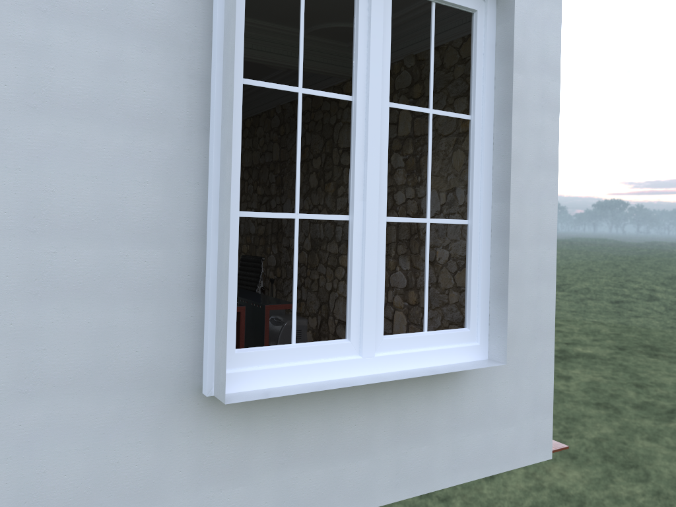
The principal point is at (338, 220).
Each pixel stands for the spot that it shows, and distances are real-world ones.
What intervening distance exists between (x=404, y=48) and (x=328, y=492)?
11.3 ft

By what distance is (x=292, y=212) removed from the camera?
6.61 m

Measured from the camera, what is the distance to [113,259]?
224 cm

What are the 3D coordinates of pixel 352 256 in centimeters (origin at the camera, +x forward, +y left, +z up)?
(266, -6, -16)

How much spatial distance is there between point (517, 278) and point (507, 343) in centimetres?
38

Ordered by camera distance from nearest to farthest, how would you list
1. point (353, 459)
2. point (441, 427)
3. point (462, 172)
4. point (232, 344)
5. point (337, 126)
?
point (232, 344), point (353, 459), point (441, 427), point (462, 172), point (337, 126)

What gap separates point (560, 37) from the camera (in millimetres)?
3572

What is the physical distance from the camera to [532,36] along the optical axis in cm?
344

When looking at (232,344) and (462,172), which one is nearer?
(232,344)

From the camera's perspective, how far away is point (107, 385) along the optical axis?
2229 millimetres

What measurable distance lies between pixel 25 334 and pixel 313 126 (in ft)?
14.6

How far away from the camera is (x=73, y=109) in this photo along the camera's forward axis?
2162mm

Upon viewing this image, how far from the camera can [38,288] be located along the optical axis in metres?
2.10

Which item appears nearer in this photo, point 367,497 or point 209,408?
point 209,408

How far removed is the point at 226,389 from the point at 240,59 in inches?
52.3

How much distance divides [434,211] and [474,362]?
5.63 feet

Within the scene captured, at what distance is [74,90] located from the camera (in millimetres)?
2164

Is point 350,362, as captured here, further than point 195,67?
Yes

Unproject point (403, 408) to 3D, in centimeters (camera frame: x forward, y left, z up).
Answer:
(296, -33, -95)

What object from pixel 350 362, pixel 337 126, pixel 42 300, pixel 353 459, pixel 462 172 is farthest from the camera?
pixel 337 126

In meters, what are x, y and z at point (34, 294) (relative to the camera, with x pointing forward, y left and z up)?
(2.10, 1.09, -0.26)

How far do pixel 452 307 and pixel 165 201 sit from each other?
260cm

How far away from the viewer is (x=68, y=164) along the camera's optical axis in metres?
2.15
